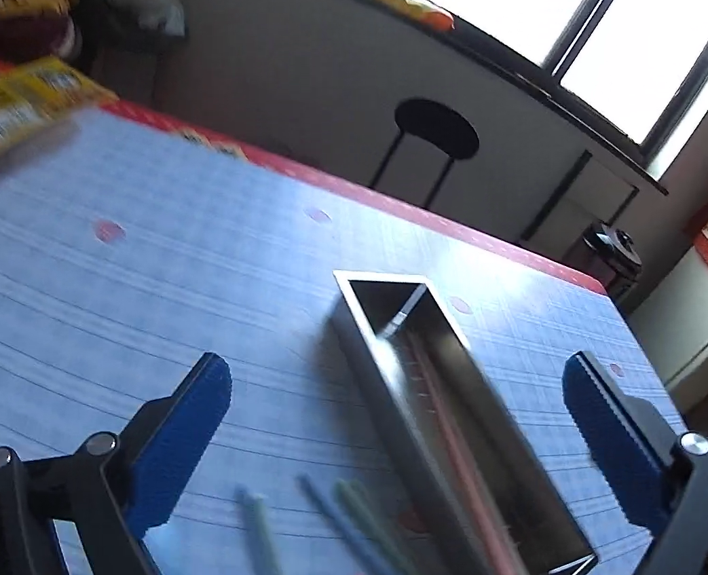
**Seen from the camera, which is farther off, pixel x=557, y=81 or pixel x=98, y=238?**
Pixel x=557, y=81.

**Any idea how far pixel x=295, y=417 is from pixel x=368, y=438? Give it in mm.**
53mm.

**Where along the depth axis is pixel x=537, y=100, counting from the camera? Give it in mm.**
1156mm.

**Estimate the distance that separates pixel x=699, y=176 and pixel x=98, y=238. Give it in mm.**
2096mm.

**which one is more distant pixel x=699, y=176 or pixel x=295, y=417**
Pixel x=699, y=176.

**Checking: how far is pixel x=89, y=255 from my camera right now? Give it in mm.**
276mm.

